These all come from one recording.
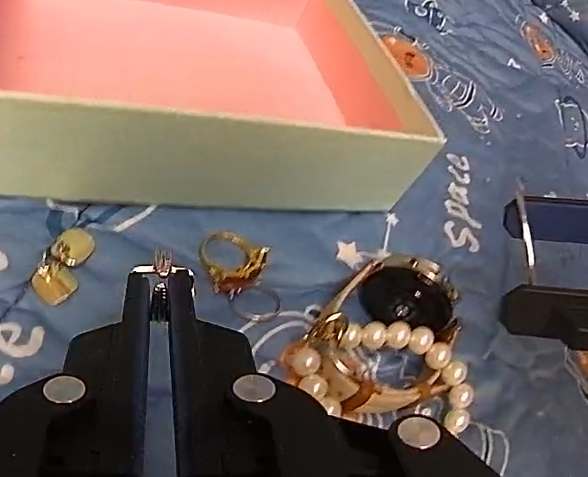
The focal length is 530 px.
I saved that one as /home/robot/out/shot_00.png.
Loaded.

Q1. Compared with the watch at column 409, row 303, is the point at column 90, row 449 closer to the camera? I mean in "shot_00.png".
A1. Yes

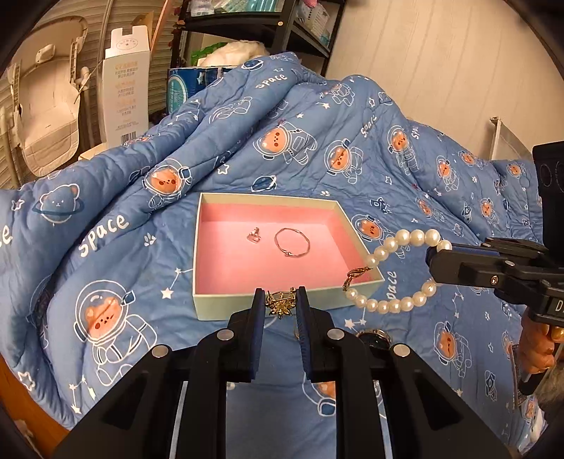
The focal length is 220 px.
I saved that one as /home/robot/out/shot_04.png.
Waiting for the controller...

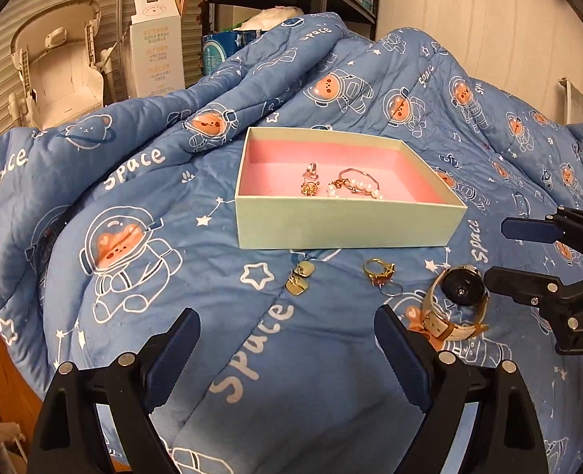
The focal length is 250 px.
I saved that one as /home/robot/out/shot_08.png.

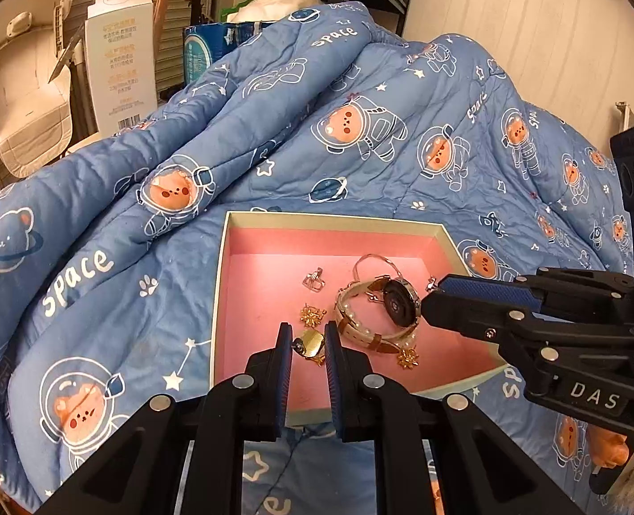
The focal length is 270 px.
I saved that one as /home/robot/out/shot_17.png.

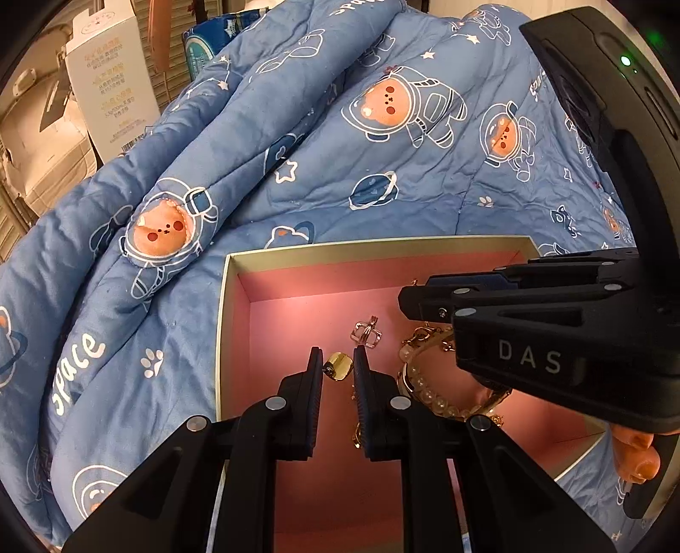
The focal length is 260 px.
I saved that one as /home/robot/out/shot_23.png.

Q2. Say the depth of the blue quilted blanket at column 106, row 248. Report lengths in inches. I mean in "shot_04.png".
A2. 7 inches

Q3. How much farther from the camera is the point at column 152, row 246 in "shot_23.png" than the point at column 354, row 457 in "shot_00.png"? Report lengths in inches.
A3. 2 inches

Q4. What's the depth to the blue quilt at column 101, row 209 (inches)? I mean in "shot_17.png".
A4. 7 inches

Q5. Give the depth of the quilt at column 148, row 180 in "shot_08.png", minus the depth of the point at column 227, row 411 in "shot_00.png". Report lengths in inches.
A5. 5 inches

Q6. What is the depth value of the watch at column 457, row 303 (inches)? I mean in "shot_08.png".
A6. 6 inches

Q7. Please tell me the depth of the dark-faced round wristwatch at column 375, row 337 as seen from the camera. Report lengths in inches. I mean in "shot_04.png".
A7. 8 inches

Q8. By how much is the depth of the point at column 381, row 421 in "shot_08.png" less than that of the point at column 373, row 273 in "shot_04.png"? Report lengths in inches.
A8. 5 inches

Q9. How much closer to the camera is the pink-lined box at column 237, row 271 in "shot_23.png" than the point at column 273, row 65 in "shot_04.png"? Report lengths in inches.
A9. 10 inches

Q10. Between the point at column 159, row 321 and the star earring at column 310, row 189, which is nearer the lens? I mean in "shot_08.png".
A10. The point at column 159, row 321

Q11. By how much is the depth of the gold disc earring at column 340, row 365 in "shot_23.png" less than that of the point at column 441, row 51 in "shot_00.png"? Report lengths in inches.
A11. 11 inches

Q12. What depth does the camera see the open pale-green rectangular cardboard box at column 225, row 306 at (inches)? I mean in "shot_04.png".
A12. 7 inches

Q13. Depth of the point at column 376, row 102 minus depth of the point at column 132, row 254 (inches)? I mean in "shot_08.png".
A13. 8 inches

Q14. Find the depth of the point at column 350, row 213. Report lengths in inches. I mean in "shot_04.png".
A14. 15 inches

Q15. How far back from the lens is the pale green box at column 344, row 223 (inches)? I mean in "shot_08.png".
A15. 7 inches

